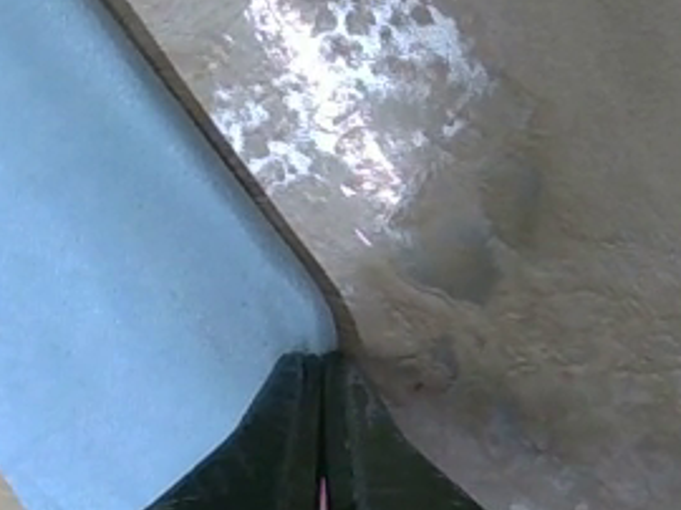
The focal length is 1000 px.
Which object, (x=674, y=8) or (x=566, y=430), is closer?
(x=674, y=8)

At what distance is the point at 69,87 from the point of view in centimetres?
14.9

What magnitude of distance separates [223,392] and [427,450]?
34mm

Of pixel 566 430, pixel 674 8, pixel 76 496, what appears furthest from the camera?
pixel 76 496

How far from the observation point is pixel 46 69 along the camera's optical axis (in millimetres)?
149

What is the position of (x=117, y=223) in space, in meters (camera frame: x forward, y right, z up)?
(0.154, -0.035, 0.005)

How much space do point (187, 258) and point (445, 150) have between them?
0.142 ft

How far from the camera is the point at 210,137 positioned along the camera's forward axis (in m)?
0.147

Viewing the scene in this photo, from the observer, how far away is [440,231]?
142 millimetres

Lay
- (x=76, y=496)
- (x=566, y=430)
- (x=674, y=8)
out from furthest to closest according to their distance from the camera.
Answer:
(x=76, y=496) → (x=566, y=430) → (x=674, y=8)

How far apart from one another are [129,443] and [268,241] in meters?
0.045

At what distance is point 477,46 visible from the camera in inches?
5.21

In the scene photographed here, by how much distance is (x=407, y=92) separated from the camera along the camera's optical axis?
13.7 cm

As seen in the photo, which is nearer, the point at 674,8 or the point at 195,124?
the point at 674,8

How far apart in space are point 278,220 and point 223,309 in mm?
17

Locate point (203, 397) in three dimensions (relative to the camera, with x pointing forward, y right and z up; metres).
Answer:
(0.160, -0.022, -0.023)

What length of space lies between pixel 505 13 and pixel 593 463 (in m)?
0.066

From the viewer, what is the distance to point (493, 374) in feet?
0.480

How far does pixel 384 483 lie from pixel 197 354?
69 millimetres

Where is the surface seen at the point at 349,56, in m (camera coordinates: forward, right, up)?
(0.137, 0.001, 0.027)

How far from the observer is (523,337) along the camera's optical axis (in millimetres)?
143

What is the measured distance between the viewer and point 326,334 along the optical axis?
15.0 centimetres
